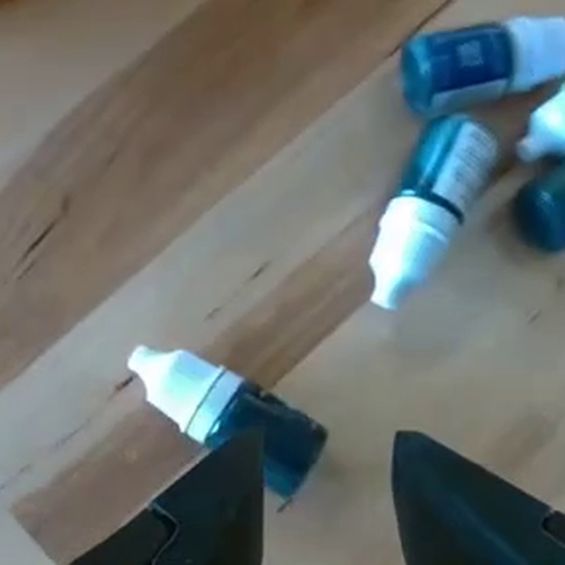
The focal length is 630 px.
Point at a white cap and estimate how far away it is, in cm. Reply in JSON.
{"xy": [417, 223], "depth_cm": 14.7}
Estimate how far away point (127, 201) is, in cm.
16.0
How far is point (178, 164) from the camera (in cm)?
16.2
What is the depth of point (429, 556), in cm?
8.8
